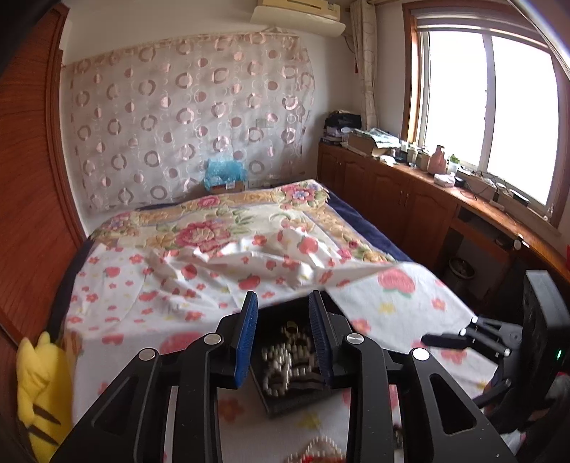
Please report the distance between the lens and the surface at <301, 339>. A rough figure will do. About 11 inches.
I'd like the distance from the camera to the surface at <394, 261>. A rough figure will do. About 35 inches.
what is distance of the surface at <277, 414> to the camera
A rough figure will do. About 7 inches.
